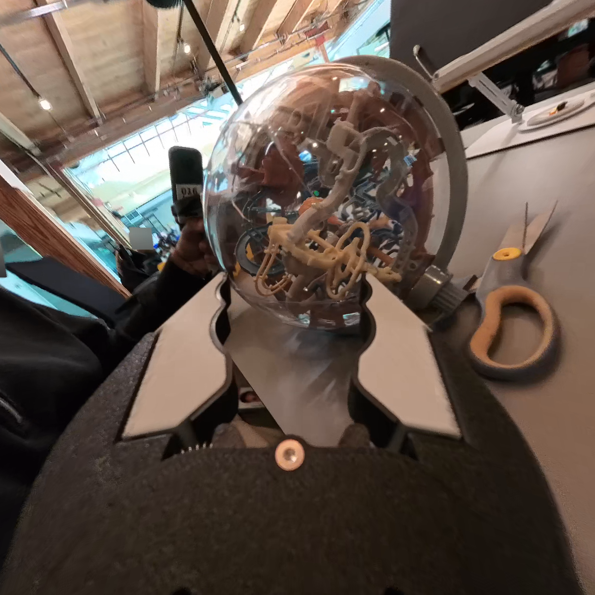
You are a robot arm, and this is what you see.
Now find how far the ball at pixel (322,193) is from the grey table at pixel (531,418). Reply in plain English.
Measured point to point, the grey table at pixel (531,418) and the ball at pixel (322,193) are 15.6 cm apart.
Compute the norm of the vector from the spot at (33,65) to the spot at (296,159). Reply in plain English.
The distance of the spot at (33,65) from the spot at (296,159) is about 562.0 cm.
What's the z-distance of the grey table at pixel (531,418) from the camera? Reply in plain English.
Measured from the camera, the grey table at pixel (531,418) is 12.1 cm away.
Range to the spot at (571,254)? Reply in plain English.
In camera coordinates, the spot at (571,254) has a depth of 18.3 cm.
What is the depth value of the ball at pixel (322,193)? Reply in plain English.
From the lens, the ball at pixel (322,193) is about 14.2 cm away.
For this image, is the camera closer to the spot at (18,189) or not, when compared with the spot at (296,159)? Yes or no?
no
